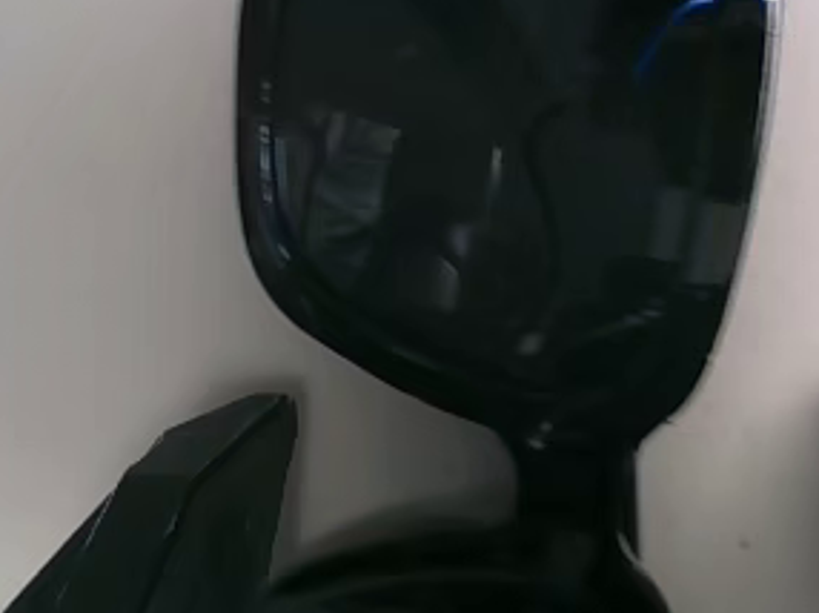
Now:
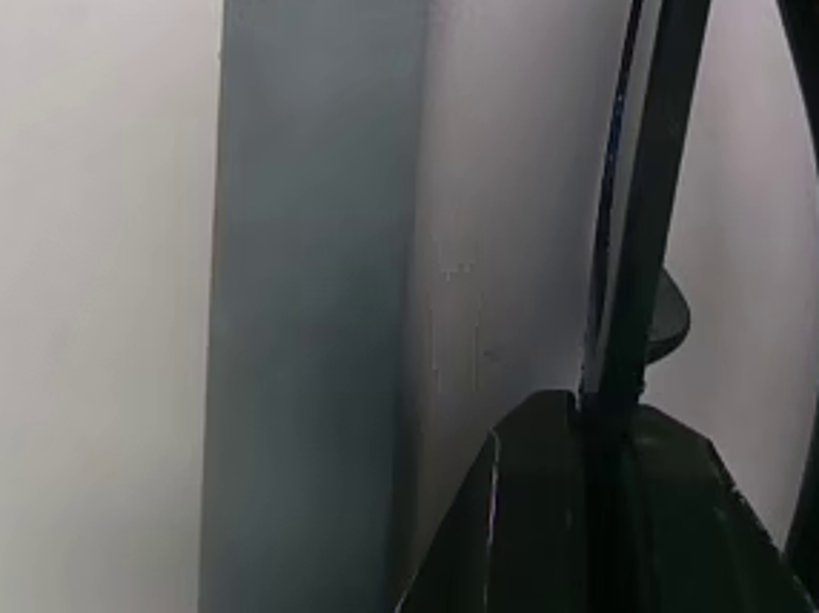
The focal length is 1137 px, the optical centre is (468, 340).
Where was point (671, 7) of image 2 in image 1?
moved
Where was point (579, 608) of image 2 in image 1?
on the gripper
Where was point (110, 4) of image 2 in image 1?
out of view
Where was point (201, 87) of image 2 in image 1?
out of view
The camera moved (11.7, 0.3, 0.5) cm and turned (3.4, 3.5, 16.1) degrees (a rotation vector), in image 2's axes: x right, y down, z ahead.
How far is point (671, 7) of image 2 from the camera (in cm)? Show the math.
Match in image 1: it moved, so can't triangulate
Estimated depth ≈ 10.8 cm
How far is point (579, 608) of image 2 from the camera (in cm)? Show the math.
Match in image 1: it moves with the camera, so can't triangulate
Estimated depth ≈ 9.0 cm
